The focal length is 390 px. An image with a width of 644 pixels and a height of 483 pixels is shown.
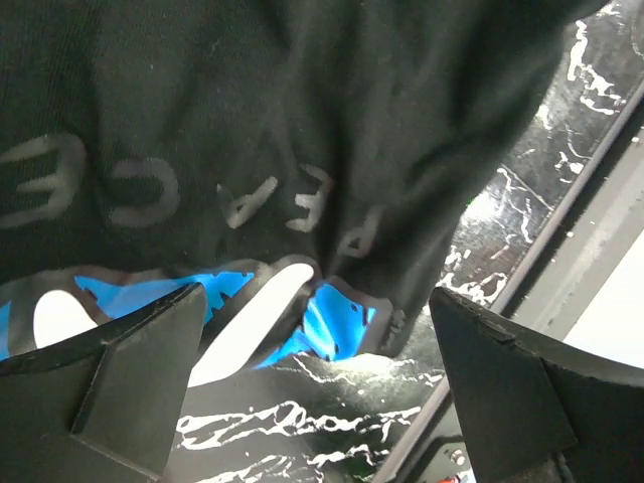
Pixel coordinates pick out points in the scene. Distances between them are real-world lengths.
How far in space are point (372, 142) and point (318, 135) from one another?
1.9 cm

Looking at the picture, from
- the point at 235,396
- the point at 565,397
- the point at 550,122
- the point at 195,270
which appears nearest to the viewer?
the point at 565,397

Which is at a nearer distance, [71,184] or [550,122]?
[71,184]

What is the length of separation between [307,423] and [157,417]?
17.7cm

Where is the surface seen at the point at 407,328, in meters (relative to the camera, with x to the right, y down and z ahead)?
(0.040, 0.039, 0.185)

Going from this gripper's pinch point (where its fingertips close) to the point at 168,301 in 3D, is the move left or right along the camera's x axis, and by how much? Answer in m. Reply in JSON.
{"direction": "left", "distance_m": 0.046}

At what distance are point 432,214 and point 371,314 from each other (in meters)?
0.05

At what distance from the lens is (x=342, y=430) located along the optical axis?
0.29 m

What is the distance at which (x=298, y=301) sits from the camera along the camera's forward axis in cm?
17.3

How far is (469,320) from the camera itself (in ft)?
0.37

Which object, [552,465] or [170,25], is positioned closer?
[552,465]

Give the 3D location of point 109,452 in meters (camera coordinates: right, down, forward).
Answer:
(-0.046, 0.044, 0.083)

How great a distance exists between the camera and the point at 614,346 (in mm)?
501

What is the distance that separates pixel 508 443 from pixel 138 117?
0.12 m

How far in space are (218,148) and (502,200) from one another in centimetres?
20.4

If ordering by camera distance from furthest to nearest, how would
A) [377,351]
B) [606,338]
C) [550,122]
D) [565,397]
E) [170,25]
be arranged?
1. [606,338]
2. [550,122]
3. [377,351]
4. [170,25]
5. [565,397]

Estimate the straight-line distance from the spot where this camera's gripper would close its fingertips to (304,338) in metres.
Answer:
0.04

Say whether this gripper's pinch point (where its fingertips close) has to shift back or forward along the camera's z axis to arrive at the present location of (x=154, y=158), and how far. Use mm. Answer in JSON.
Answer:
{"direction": "back", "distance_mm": 37}

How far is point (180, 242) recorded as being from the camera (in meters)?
0.13

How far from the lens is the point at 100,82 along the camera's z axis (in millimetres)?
98

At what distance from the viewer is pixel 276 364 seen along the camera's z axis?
0.734 ft

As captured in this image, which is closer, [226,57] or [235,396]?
[226,57]

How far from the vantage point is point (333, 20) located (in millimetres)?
115

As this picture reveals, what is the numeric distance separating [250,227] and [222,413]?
5.17 inches

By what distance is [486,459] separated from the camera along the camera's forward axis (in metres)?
0.10

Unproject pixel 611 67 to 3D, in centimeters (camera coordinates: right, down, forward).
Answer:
(18.6, -11.5, 25.1)

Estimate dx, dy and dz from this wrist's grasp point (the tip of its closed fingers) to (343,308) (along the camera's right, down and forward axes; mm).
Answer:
(11, 9, 24)
